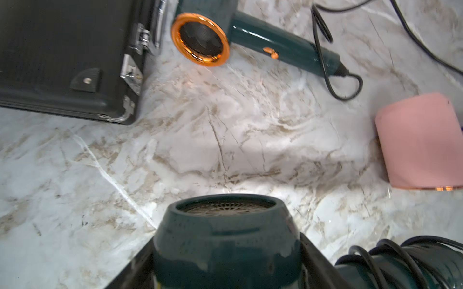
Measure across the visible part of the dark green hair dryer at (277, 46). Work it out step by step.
Actual size ≈ 23.4 cm
Endpoints: (173, 20), (341, 63)
Size in the image = √((341 − 173)² + (63 − 20)²) = 173 px
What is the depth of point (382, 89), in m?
0.276
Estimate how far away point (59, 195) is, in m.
0.205
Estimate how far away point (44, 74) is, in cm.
16.0
